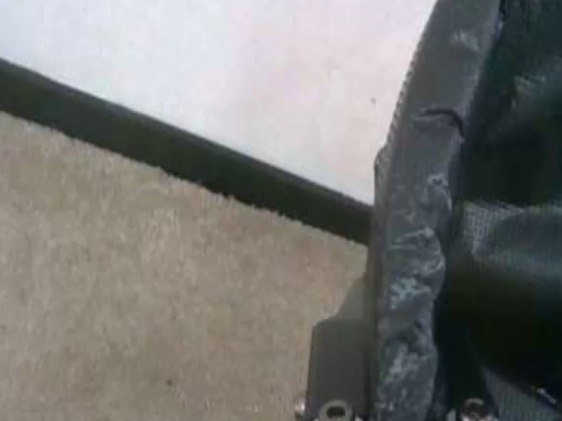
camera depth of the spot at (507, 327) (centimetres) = 16
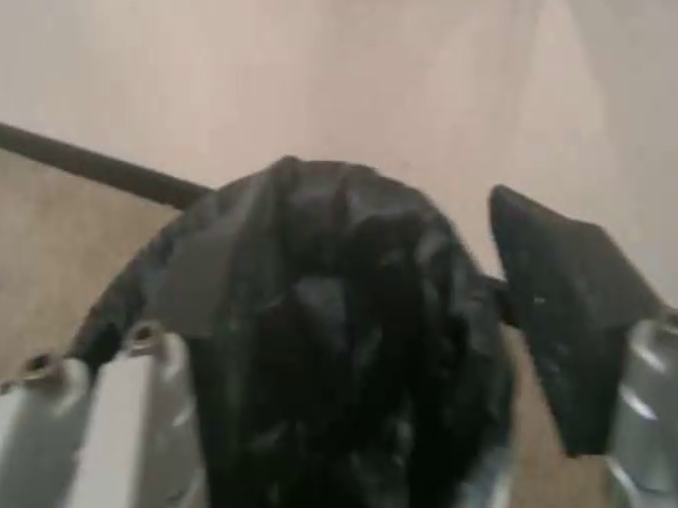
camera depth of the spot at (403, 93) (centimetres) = 57
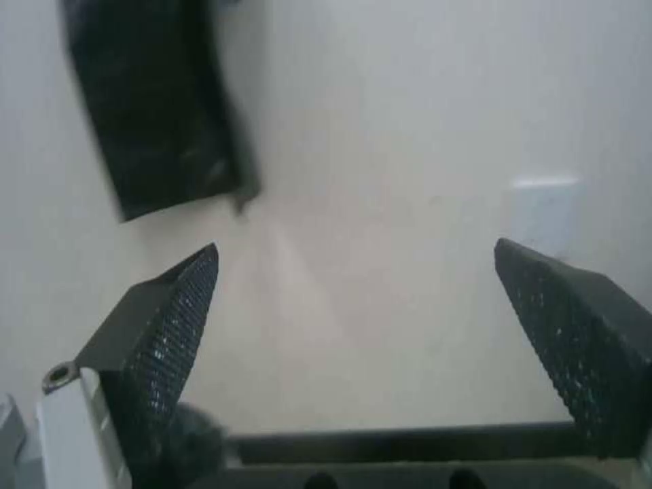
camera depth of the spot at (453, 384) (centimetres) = 59
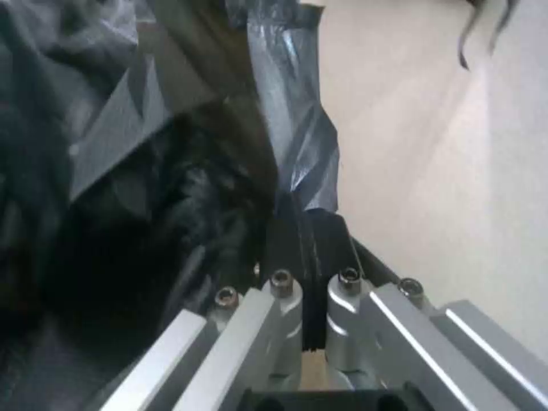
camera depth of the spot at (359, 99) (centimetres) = 43
